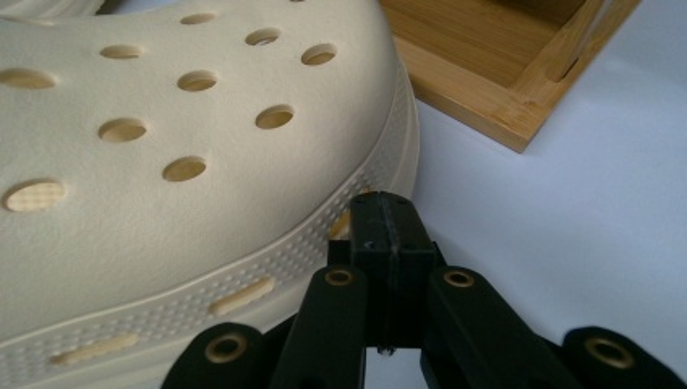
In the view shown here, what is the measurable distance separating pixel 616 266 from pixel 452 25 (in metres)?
0.134

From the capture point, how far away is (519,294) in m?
0.120

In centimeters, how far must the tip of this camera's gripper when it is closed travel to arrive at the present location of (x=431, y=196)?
4.0

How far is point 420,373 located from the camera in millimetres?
106

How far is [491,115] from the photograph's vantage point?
0.480 feet

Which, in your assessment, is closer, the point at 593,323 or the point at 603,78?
the point at 593,323

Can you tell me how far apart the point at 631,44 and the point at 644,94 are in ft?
0.104

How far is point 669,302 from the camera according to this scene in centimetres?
11.3

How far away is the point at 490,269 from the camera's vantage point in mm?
125

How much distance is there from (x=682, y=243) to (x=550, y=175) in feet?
0.152

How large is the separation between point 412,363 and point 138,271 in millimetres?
78

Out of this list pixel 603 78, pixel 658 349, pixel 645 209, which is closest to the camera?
pixel 658 349

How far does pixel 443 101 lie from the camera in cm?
15.6

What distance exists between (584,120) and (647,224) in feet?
0.161

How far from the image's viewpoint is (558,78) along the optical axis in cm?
15.0

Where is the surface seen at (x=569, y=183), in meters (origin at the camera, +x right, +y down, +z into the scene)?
(0.089, -0.004, 0.137)

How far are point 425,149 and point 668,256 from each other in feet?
0.301

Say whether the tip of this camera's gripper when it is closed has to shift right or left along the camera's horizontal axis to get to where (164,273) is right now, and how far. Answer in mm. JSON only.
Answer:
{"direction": "left", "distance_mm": 47}

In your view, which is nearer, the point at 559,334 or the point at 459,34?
the point at 559,334

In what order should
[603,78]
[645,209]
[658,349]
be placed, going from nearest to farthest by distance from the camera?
[658,349] → [645,209] → [603,78]

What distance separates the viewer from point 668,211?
0.416ft

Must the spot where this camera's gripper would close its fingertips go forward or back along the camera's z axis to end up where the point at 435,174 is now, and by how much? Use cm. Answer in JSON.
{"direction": "forward", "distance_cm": 3.4}

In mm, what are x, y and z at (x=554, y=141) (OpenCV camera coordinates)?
(89, -22, 147)

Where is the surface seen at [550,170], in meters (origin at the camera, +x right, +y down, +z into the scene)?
(0.083, -0.009, 0.141)

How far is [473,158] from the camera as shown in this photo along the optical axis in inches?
5.82

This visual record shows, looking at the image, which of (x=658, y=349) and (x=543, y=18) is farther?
(x=543, y=18)

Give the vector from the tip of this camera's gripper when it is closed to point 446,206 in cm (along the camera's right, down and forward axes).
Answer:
(3.2, -0.2, 2.6)
